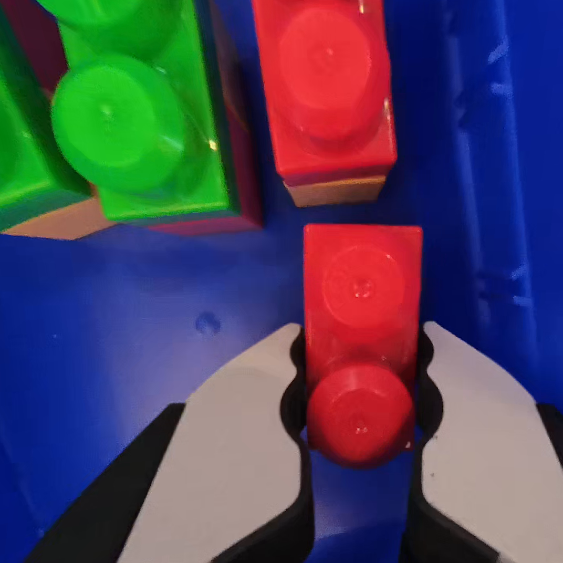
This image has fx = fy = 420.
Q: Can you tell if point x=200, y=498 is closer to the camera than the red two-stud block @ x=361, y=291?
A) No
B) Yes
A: B
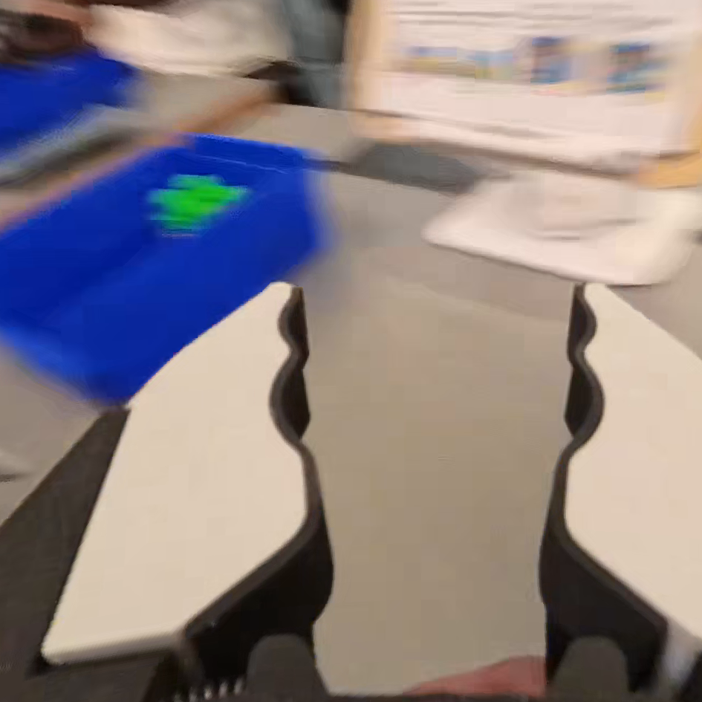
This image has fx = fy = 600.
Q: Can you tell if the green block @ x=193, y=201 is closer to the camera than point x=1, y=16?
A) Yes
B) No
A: A
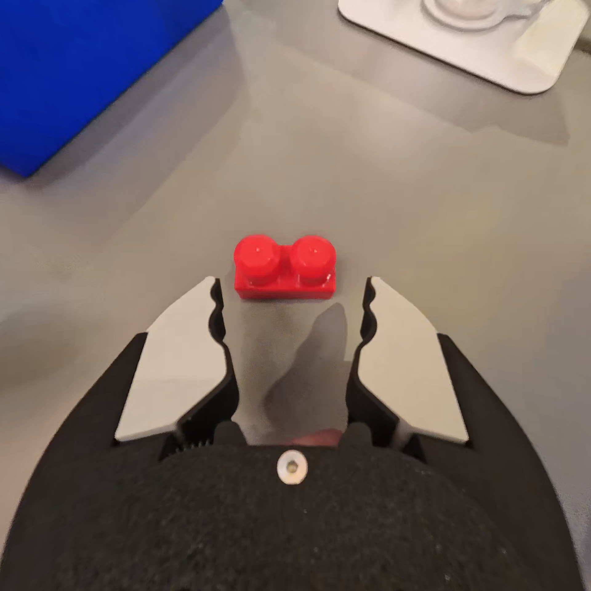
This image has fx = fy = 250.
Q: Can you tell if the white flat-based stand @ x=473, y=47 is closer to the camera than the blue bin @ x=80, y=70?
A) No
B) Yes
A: A
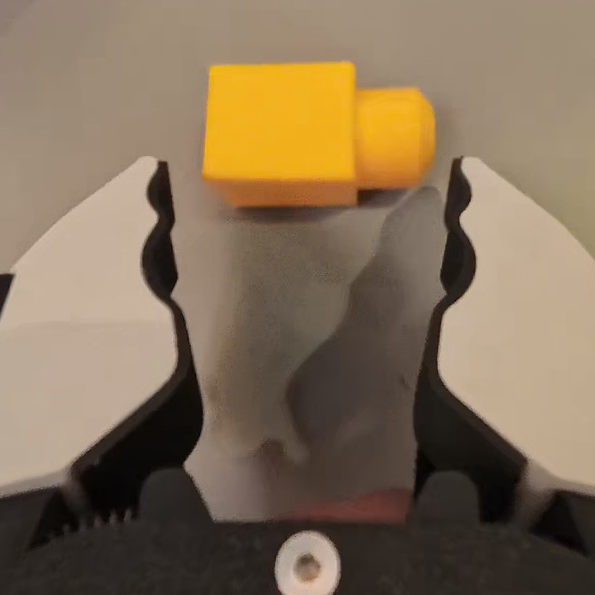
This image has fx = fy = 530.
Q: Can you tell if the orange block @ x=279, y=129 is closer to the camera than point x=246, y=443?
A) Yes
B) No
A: A
